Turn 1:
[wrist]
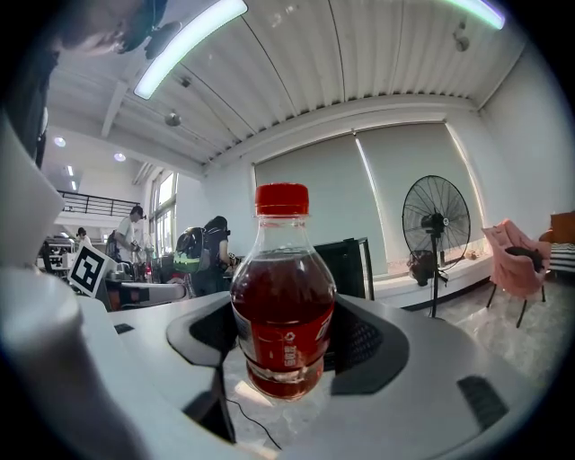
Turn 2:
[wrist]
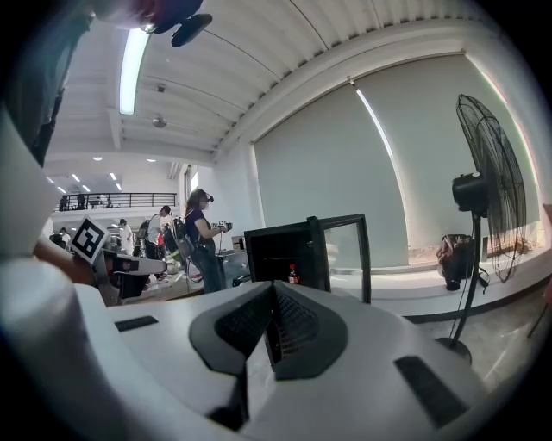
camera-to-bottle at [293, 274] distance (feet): 2.2
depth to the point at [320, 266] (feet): 1.6
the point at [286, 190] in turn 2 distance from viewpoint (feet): 5.7
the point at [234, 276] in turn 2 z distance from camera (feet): 5.0
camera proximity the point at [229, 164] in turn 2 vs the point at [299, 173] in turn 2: point at [299, 173] in turn 2
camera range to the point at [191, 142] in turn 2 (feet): 7.1
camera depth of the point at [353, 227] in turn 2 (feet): 2.1
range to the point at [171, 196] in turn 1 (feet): 11.9
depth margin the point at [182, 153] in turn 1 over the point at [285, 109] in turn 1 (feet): 1.3
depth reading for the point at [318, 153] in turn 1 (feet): 6.3
